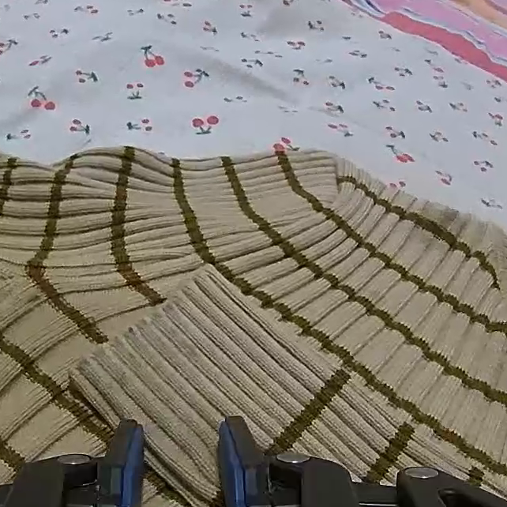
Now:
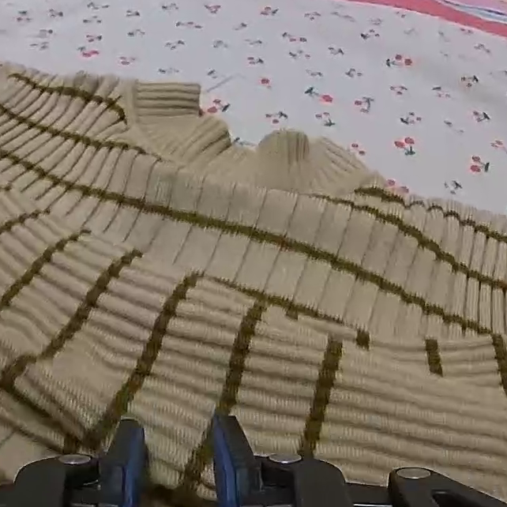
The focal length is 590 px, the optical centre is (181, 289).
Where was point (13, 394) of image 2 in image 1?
out of view
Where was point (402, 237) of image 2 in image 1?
out of view
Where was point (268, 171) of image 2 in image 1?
out of view
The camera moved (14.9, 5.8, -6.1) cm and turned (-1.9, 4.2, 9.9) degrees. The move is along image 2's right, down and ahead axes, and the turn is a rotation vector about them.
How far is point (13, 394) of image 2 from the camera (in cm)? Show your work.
Same point in image 1: out of view, so can't triangulate
Depth by eye ~ 18.1 cm
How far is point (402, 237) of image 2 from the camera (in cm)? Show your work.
Same point in image 1: out of view, so can't triangulate
Depth by eye ~ 23.8 cm
